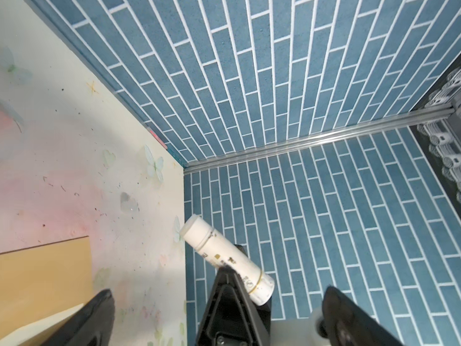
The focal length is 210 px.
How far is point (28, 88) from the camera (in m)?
0.311
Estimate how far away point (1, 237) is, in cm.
24.9
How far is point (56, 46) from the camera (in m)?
0.369
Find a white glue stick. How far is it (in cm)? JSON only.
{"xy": [205, 239], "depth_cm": 18.3}
